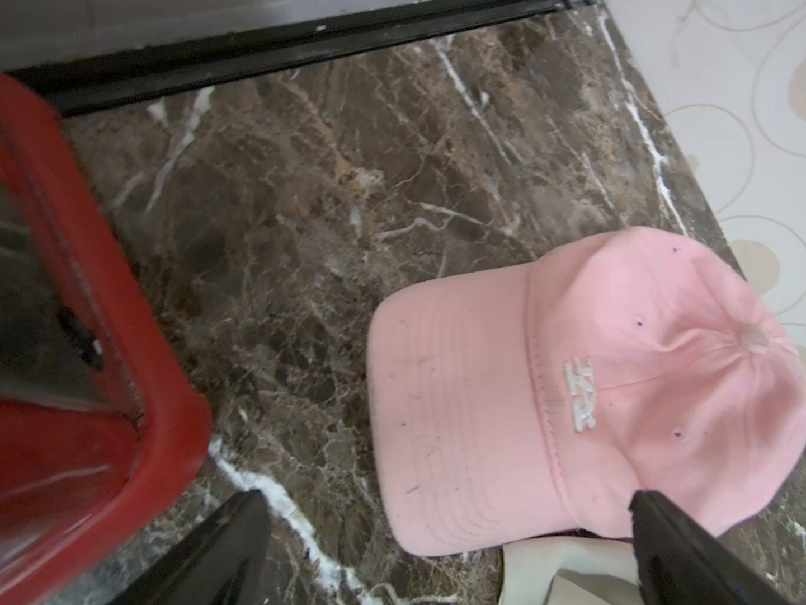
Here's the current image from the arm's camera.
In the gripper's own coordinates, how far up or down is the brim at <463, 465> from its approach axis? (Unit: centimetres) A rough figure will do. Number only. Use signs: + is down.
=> +4
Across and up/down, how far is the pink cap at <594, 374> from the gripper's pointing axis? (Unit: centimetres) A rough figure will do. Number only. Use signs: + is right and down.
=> +7, +3
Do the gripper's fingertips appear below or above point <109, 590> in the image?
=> above
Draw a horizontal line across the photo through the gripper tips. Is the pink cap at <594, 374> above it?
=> yep
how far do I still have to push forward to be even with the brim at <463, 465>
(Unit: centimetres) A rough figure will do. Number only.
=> 5
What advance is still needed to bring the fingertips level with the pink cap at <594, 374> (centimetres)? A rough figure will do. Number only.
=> 8
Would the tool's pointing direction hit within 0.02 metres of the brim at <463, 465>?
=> nope
